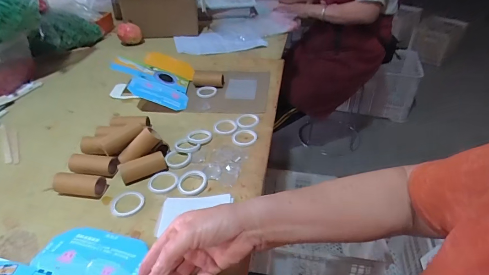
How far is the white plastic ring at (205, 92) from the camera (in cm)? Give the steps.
Endpoints: (196, 92), (216, 92)
Real size ≈ 4.9 cm
Size in pixels = 216 − 196 = 20 px
Focal length ≈ 310 px
Distance = focal length × real size ÷ size in pixels = 310 × 4.9 ÷ 20 = 76.0 cm
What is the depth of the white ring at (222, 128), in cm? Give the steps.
Endpoints: (213, 127), (237, 127)
Real size ≈ 4.9 cm
Size in pixels = 237 − 213 = 24 px
Distance = focal length × real size ÷ size in pixels = 310 × 4.9 ÷ 24 = 63.3 cm
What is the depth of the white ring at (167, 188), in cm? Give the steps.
Endpoints: (148, 182), (177, 182)
Real size ≈ 4.9 cm
Size in pixels = 177 − 148 = 29 px
Distance = focal length × real size ÷ size in pixels = 310 × 4.9 ÷ 29 = 52.4 cm
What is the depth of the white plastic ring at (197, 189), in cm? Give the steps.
Endpoints: (177, 182), (207, 182)
Real size ≈ 4.8 cm
Size in pixels = 207 − 177 = 30 px
Distance = focal length × real size ÷ size in pixels = 310 × 4.8 ÷ 30 = 49.6 cm
